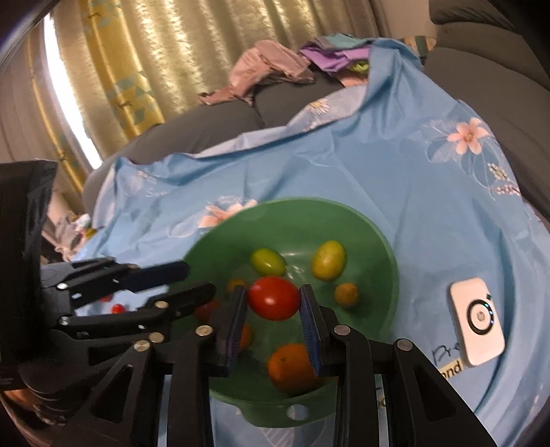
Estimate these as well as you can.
Prompt: Find the true width of the yellow fruit at (329, 258). Use centimetres.
Response: I'd put it at 3 centimetres.

Prompt: What's the distance from my viewpoint to the round green plastic bowl at (291, 227), in centimetres?
Response: The camera is 25 centimetres from the round green plastic bowl at (291, 227).

Prompt: camera to the yellow fruit at (329, 258) distance pls
Use centimetres.
Response: Looks like 21 centimetres.

Prompt: In three-dimensional space, how far apart are the round green plastic bowl at (291, 227) and the oval tomato at (274, 298), in centimetres?
Response: About 15 centimetres, straight-line.

Prompt: How far from the camera would you say the oval tomato at (274, 298) is, in centimetres?
Response: The oval tomato at (274, 298) sits about 11 centimetres away.

